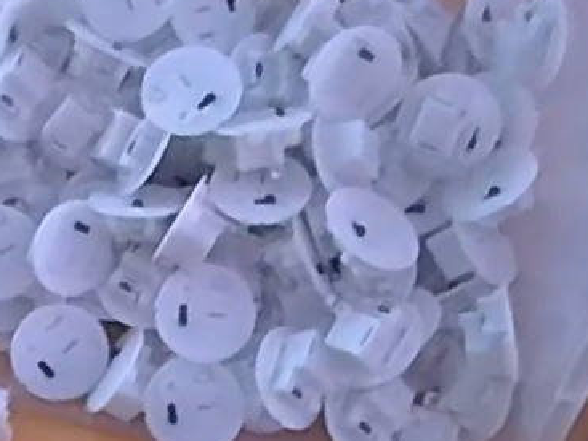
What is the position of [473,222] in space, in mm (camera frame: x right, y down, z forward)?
(58, 1, 359)

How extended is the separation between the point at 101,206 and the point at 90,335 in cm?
4.7

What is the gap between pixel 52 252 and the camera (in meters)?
0.35

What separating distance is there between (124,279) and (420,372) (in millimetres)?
107

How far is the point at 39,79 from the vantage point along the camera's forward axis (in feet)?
1.21

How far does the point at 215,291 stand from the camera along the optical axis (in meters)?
0.36

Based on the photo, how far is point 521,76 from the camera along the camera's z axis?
37.5cm

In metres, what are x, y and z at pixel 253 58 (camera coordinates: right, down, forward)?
(-0.014, -0.057, 0.377)

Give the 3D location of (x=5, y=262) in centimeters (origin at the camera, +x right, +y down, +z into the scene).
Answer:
(-10.1, 1.5, 36.6)

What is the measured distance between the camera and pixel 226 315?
0.36 meters

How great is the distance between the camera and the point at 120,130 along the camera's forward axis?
361 millimetres

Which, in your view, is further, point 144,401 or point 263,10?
point 263,10

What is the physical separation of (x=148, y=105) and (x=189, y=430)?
0.361 feet

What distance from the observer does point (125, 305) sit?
365 millimetres

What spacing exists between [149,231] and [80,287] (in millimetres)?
34

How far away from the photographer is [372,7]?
38.2 centimetres

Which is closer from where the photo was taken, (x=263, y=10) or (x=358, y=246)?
(x=358, y=246)

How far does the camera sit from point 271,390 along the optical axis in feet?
1.14

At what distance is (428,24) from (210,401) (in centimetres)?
15.2

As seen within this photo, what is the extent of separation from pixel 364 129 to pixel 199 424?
112 mm

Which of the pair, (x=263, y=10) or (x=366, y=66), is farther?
(x=263, y=10)
